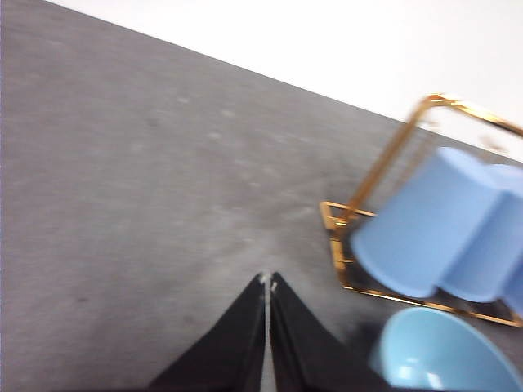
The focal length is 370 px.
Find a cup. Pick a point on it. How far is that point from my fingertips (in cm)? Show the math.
Where the fingertips would meet: pixel (270, 285), depth ~ 12.3 cm
Cup: pixel (407, 247), depth ~ 30.0 cm
Ahead = object depth - fingertip depth = 30.0 - 12.3 = 17.7 cm
Right of the fingertips ~ 11.2 cm
Down from the fingertips ~ 1.1 cm
Distance = sqrt(ahead**2 + right**2 + down**2) = sqrt(17.7**2 + 11.2**2 + 1.1**2) = 21.0 cm
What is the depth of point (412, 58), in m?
0.72
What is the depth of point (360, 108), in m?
0.78
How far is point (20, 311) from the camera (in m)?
0.24
